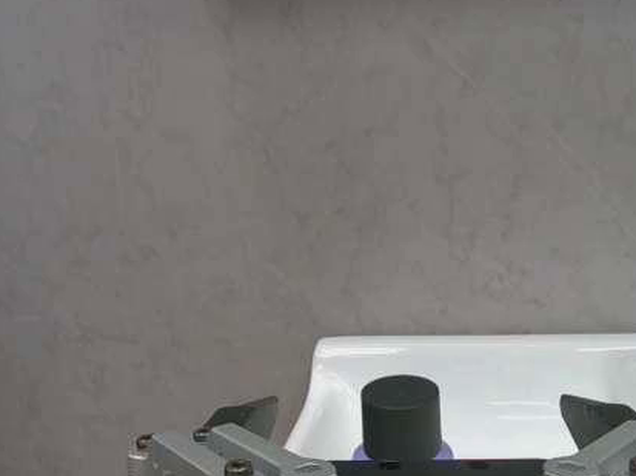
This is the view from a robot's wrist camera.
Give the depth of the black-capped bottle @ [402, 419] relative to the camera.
0.240 m.
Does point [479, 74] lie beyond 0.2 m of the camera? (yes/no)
Yes.
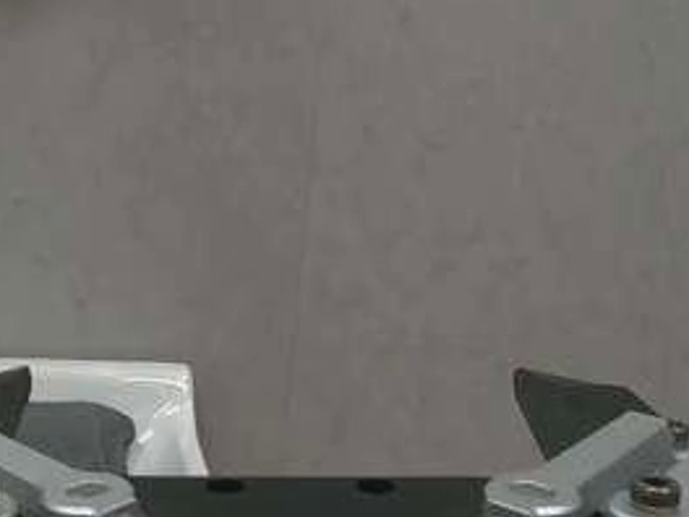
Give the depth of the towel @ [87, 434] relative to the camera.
0.642 m.
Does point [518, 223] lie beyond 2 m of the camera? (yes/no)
No.
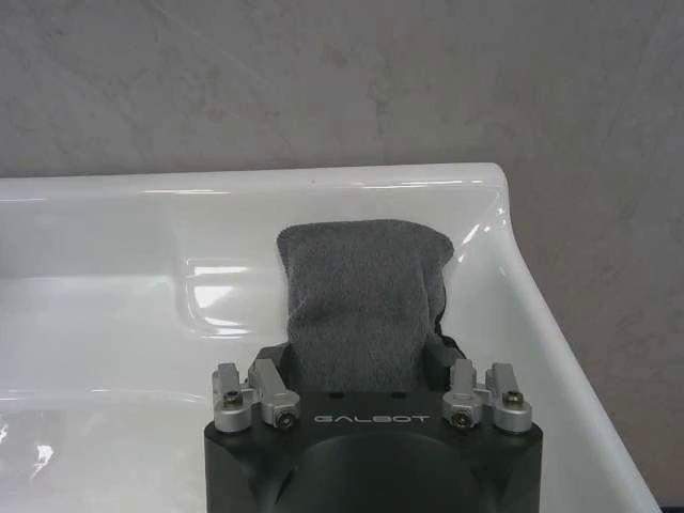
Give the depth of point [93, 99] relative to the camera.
0.241 m.
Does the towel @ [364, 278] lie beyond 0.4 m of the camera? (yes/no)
No.
